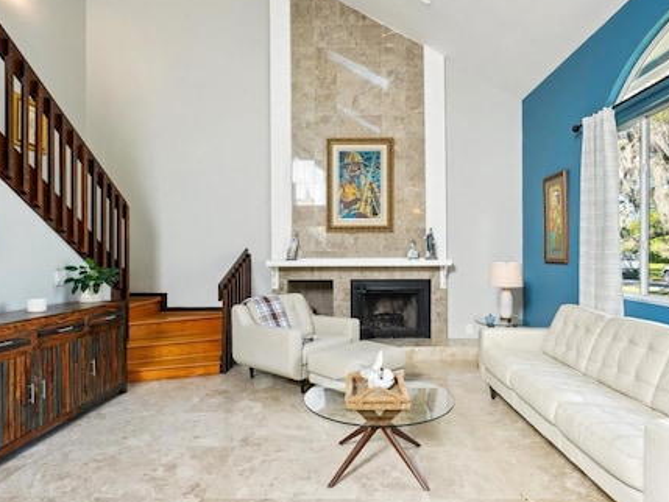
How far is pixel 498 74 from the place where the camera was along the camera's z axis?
5430 millimetres

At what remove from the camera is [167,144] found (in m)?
6.10

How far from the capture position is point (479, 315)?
5.85 meters

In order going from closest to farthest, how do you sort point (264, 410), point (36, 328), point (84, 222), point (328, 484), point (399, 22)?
point (328, 484)
point (36, 328)
point (264, 410)
point (84, 222)
point (399, 22)

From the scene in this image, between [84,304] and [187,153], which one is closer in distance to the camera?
[84,304]

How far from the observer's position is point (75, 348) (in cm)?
356

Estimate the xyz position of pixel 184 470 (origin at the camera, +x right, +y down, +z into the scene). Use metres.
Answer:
(-0.84, 1.24, 2.76)

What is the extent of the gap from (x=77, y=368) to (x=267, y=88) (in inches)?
156

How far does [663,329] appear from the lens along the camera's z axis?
276cm

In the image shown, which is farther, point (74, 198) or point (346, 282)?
point (346, 282)

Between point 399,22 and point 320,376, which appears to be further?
point 399,22

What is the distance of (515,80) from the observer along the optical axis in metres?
5.36

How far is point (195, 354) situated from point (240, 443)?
2027mm

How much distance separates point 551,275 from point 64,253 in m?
4.66

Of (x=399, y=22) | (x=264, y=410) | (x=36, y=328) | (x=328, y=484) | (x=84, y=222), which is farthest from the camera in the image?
(x=399, y=22)

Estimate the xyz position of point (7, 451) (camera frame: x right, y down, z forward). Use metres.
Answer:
(-1.89, 1.16, 2.87)

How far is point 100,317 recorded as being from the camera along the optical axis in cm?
390

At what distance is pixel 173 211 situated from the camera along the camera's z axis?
6.09 meters

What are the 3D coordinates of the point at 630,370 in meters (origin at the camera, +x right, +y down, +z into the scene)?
(1.79, 0.72, 2.81)

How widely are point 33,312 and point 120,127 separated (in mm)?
3358

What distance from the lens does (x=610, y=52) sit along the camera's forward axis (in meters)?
3.68

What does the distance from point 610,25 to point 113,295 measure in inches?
198

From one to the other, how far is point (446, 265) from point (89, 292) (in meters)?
3.75
